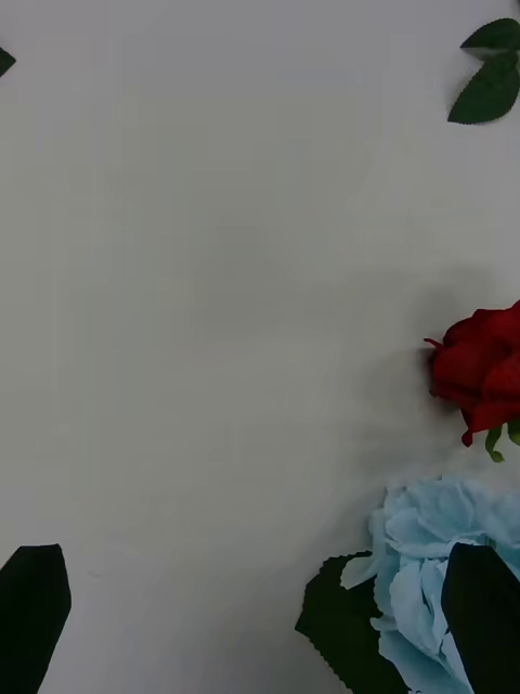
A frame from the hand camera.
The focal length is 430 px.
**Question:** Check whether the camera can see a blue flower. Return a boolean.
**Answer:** True

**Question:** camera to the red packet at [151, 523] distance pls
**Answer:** No red packet in view, so I can't say.

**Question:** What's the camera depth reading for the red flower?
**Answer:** 0.232 metres

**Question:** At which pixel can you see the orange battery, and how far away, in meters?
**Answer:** I can't tell, because I don't see any orange battery.

